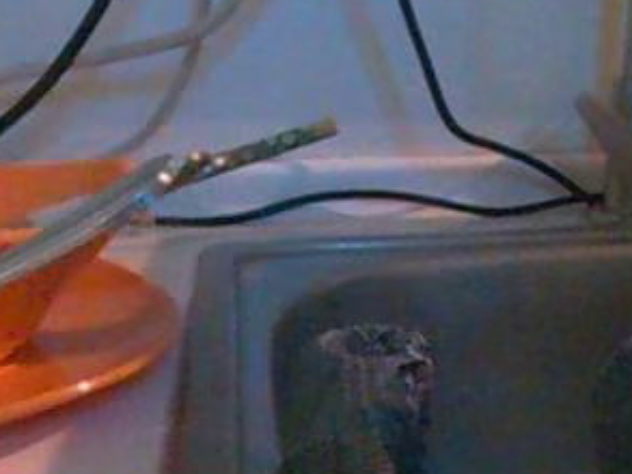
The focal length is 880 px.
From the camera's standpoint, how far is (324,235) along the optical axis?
52.2cm

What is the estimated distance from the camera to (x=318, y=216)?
1.823 ft

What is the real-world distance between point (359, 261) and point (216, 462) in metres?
0.224

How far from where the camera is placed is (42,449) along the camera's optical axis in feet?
0.928

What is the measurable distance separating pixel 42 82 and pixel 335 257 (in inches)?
6.74

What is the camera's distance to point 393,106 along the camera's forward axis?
548 millimetres

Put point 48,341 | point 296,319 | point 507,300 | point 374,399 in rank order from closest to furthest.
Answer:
1. point 374,399
2. point 48,341
3. point 296,319
4. point 507,300

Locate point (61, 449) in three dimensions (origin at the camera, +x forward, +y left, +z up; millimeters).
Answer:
(282, 80, -68)

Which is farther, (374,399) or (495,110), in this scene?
(495,110)

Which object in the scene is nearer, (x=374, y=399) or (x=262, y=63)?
(x=374, y=399)

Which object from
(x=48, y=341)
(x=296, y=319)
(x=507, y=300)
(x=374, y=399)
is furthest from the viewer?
(x=507, y=300)

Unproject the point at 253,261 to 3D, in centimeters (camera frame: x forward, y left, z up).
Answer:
(47.6, 3.2, -1.4)

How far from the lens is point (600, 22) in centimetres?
54.4

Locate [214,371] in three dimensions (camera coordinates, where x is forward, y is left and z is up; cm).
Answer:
(33.5, 3.8, -5.2)

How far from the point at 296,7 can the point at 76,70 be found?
12.9cm

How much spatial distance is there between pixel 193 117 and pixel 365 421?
0.474m

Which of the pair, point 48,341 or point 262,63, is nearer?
point 48,341

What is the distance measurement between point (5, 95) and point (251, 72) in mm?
135

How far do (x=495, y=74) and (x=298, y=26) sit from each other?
124 mm

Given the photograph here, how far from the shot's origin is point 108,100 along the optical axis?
0.530 m

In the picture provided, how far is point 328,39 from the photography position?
0.534 m

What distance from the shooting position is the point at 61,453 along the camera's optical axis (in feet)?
0.915

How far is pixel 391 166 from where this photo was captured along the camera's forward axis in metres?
0.556
